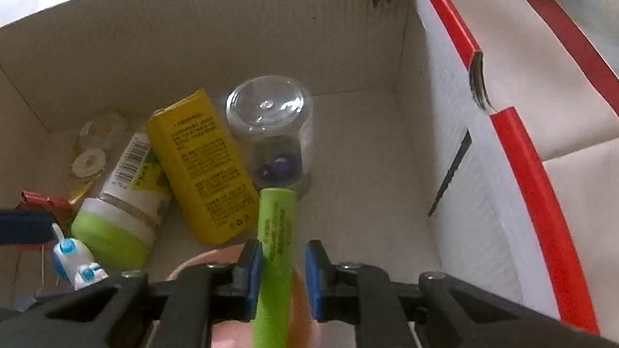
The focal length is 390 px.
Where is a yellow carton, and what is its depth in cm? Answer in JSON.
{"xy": [197, 154], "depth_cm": 18.3}
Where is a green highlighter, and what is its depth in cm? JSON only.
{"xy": [277, 203], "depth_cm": 15.2}
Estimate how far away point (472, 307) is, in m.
0.07
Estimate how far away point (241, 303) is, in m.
0.09
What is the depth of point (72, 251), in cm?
15.8
